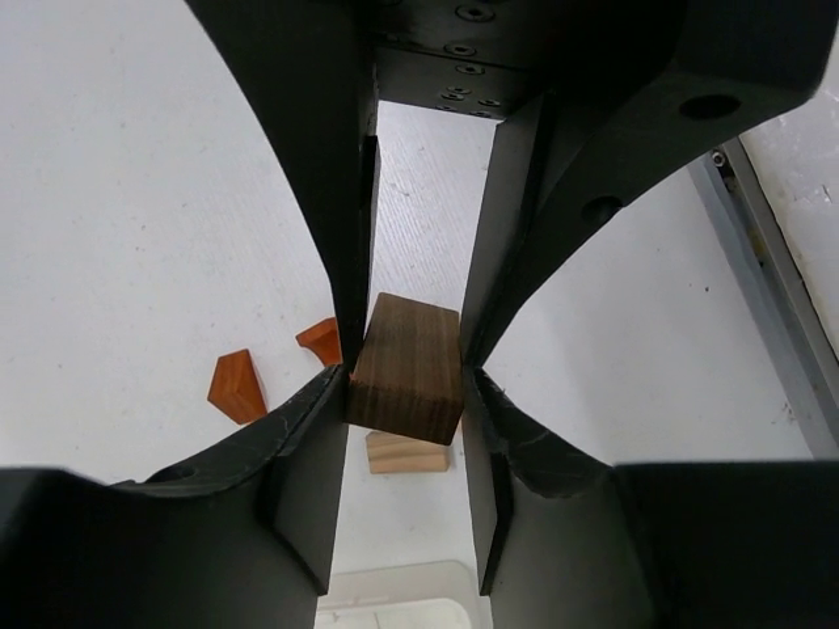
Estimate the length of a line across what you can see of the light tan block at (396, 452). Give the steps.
Actual size ≈ 6.3 cm
Edges: (366, 452), (450, 452)
Size in pixels = 450 − 366 = 84 px
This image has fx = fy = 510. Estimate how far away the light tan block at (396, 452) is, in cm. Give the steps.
Distance = focal length × actual size ÷ size in pixels = 510 × 6.3 ÷ 84 = 38.2 cm
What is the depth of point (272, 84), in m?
0.078
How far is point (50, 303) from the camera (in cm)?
45.5
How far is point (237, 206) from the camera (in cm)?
40.4
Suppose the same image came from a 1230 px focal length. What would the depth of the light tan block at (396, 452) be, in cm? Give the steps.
Distance = focal length × actual size ÷ size in pixels = 1230 × 6.3 ÷ 84 = 92.2 cm
